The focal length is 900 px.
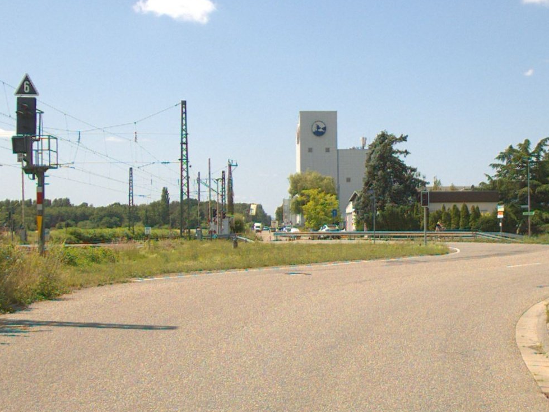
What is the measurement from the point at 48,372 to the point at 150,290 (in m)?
9.97

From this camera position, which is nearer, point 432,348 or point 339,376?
point 339,376

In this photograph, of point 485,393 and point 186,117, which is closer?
point 485,393

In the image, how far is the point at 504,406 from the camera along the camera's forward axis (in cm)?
751

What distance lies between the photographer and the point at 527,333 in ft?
39.9

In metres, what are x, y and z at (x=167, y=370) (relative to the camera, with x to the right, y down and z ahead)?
(-1.10, 1.62, 9.44)

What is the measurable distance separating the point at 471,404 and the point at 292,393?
1.61 m

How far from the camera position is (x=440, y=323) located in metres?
13.4

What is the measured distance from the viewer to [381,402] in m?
7.68

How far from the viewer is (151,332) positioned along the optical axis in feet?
40.5

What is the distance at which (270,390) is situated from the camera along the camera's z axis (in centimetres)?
822

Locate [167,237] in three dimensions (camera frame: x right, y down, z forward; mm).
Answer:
(-8224, 2309, 70843)

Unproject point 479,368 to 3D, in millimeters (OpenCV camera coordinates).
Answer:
(2193, 1659, 9529)

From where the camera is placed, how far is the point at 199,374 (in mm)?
9081

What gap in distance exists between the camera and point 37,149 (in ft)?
107

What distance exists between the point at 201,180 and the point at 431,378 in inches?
2602

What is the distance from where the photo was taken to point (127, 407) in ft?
24.6

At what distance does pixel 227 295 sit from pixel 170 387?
30.6 ft

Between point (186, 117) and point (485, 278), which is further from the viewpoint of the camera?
point (186, 117)

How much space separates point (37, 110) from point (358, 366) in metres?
25.1

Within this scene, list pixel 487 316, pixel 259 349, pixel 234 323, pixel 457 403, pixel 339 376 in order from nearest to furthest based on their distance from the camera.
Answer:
pixel 457 403 → pixel 339 376 → pixel 259 349 → pixel 234 323 → pixel 487 316

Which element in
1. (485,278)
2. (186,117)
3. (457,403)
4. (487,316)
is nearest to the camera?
(457,403)

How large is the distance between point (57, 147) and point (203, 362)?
2450cm
